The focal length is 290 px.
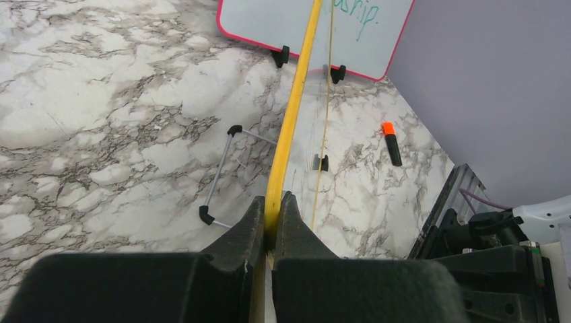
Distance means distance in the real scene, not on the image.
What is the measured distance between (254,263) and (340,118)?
0.553 meters

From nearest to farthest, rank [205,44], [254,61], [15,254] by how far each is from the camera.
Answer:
[15,254]
[205,44]
[254,61]

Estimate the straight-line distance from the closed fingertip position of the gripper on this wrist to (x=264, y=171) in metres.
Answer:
0.286

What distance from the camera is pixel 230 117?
1.451ft

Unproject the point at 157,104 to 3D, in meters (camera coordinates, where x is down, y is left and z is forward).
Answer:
(-0.080, 0.173, 0.386)

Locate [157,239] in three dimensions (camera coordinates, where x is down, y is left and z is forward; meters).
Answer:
(0.081, 0.143, 0.316)

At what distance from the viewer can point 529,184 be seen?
2.416ft

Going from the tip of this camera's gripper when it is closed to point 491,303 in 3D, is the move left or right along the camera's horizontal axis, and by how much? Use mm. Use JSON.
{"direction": "right", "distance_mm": 167}

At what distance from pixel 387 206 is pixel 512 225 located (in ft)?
0.721

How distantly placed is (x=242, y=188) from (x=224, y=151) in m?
0.058

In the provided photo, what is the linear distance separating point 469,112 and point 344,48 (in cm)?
39.3

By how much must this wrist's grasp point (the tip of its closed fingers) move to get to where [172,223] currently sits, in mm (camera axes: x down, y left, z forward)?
(48, 125, 182)

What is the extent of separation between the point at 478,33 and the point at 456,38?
44 millimetres

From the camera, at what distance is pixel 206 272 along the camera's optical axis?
0.039 metres

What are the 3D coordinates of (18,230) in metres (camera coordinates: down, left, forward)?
(0.059, 0.241, 0.258)

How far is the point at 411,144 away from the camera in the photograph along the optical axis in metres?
0.710

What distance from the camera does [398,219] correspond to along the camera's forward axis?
55.9cm

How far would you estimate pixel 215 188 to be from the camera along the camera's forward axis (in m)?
0.379

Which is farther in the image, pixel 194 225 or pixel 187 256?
pixel 194 225

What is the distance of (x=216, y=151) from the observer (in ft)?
1.324

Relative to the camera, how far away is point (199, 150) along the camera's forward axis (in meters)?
0.389

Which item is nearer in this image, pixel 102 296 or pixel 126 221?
pixel 102 296

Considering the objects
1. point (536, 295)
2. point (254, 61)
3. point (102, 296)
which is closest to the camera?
point (102, 296)

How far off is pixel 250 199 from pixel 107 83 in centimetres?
23.2

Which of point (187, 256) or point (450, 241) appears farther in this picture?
point (450, 241)

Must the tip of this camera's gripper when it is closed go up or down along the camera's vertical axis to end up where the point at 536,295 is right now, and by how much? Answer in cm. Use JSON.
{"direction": "down", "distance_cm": 7.8}

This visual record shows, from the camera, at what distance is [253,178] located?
16.41 inches
